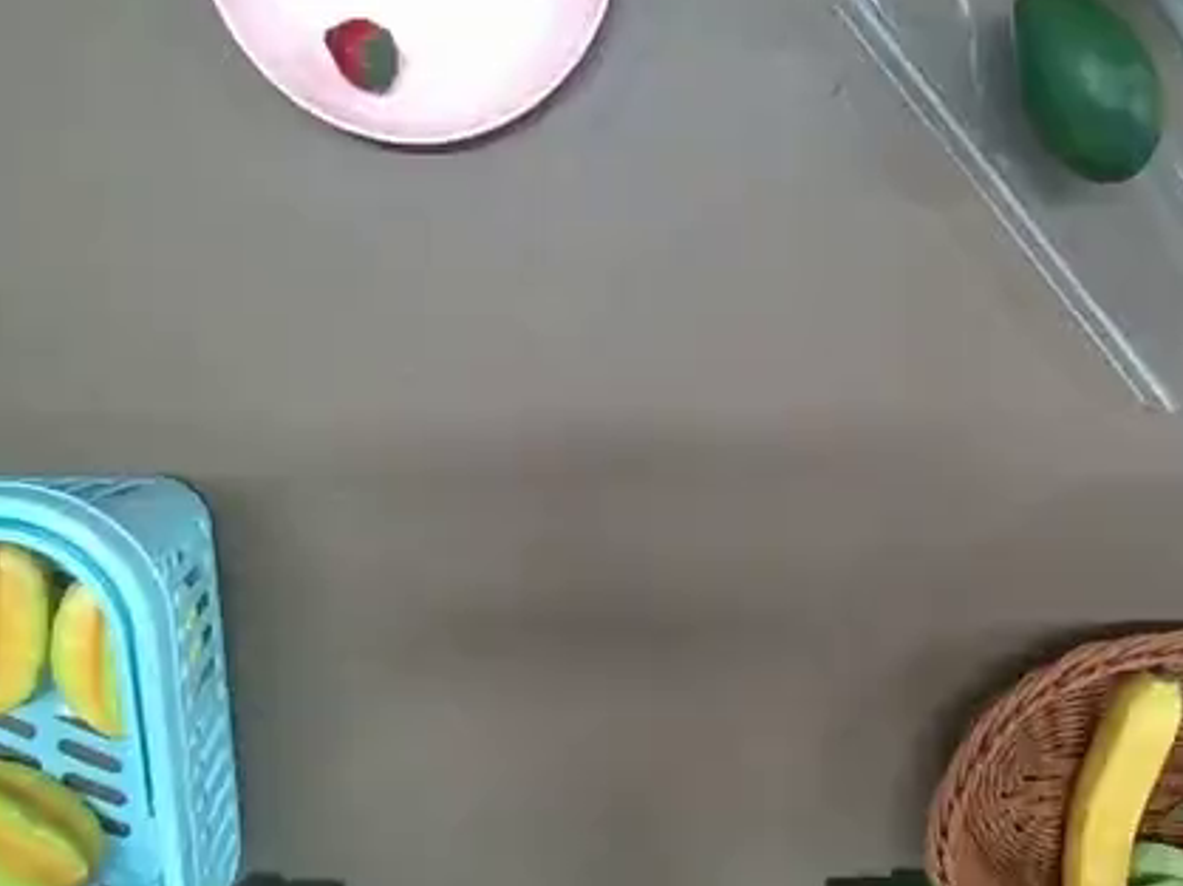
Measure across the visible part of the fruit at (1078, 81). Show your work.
Physical size ≈ 5.8 cm
Opposite edges: (1020, 89), (1155, 72)
Apparent size = √((1155 − 1020)² + (89 − 72)²) = 136 px
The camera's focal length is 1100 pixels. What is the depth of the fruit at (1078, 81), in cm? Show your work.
Depth = focal length × physical size ÷ apparent size = 1100 × 5.8 ÷ 136 = 46.9 cm
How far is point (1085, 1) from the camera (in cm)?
49.4
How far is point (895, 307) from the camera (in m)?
0.598
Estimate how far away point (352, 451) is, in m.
0.601
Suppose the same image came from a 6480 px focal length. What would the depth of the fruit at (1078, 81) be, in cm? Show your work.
Depth = focal length × physical size ÷ apparent size = 6480 × 5.8 ÷ 136 = 276.4 cm
